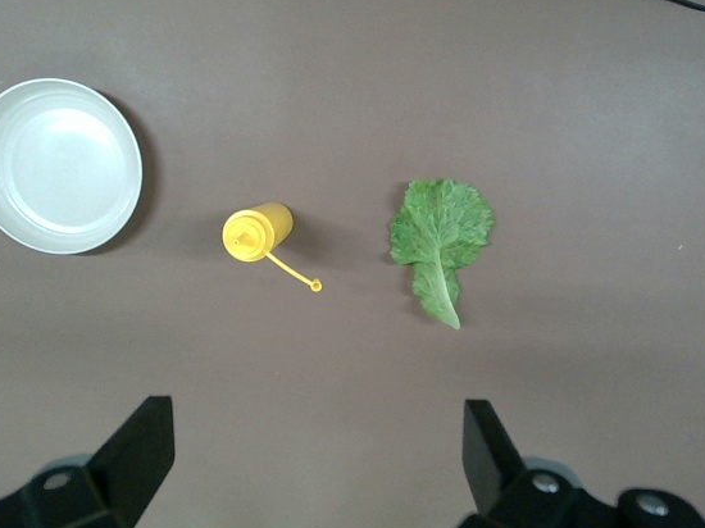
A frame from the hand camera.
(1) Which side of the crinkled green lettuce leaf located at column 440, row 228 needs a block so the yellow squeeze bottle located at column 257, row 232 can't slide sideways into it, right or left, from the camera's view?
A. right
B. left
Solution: B.
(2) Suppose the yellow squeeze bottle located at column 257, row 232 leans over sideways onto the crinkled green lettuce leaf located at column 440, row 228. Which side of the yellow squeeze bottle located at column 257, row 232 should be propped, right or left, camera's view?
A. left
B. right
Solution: B.
